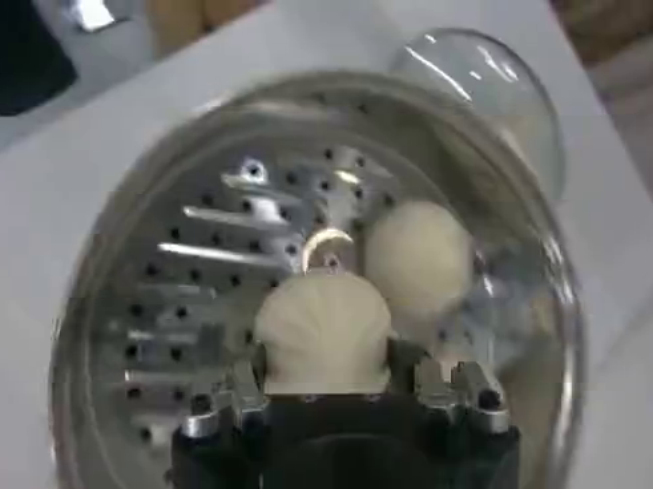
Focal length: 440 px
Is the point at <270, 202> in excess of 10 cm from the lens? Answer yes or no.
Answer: Yes.
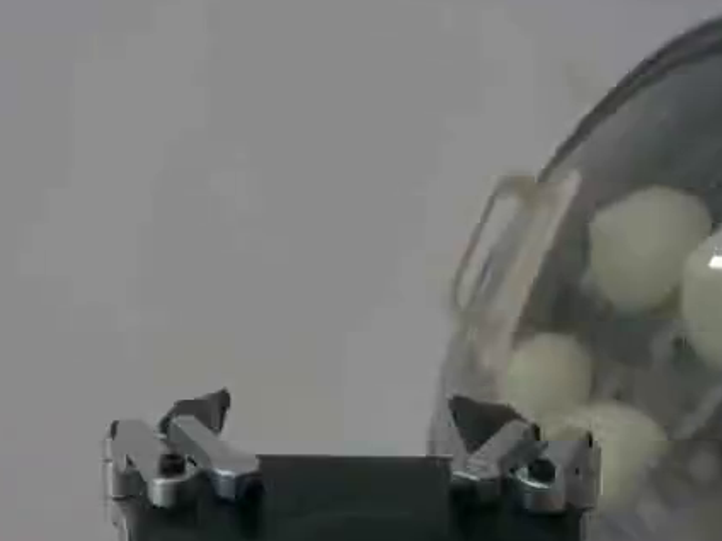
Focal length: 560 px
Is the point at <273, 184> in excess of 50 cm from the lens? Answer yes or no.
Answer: Yes.
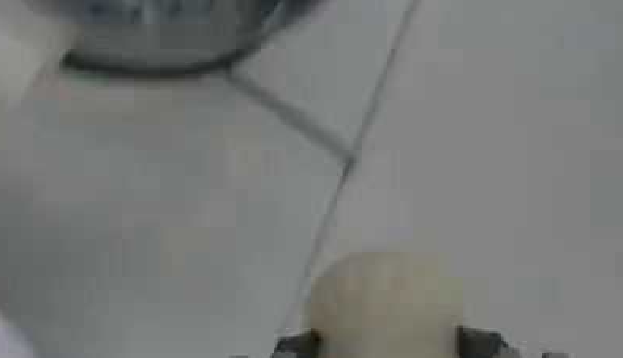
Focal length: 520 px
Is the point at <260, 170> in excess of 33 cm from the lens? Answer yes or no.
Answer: Yes.
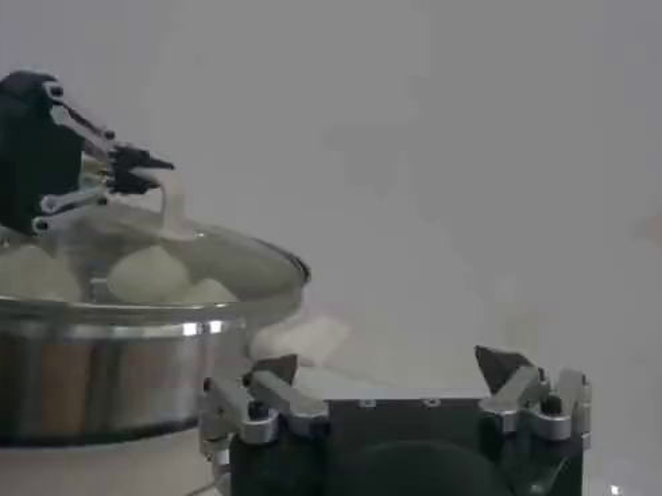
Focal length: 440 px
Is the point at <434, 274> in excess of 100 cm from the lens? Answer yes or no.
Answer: No.
